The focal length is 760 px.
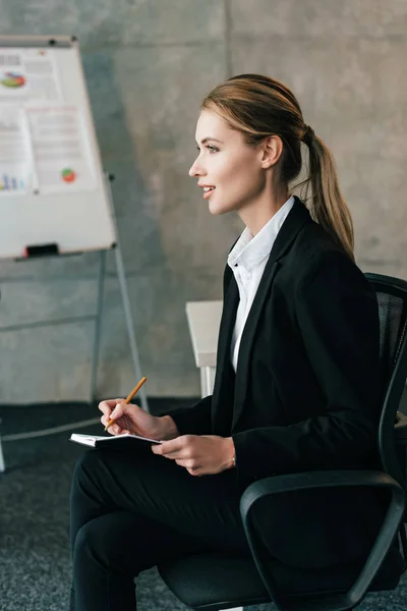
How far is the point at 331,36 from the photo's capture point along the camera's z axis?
145 inches

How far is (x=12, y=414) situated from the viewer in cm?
377

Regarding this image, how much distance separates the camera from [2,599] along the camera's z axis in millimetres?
2143

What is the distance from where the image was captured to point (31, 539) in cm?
251

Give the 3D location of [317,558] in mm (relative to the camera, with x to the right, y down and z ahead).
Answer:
(182, 402, 1207)

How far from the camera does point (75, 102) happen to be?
333 cm

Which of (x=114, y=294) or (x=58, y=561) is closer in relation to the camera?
(x=58, y=561)

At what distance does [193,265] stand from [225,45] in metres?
1.09

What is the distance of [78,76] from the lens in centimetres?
335

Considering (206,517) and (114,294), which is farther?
(114,294)

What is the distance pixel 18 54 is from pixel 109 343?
146 cm

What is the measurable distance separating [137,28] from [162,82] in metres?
0.28

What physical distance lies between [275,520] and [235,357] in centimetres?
36

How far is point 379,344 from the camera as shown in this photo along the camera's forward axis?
1238 mm

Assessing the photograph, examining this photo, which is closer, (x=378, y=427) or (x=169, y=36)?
(x=378, y=427)

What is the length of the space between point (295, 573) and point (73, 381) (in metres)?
2.81

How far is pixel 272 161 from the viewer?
1.43 metres

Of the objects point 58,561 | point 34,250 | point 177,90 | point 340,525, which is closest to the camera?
point 340,525

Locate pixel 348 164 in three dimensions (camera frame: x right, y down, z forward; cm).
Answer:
(73, -71, 380)

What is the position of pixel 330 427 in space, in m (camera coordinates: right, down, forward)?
(0.20, 0.20, 1.22)

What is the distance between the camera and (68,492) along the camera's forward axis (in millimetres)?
2887

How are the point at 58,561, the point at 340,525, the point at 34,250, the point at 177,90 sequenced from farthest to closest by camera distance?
the point at 177,90 > the point at 34,250 > the point at 58,561 > the point at 340,525

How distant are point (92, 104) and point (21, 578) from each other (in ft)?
7.68
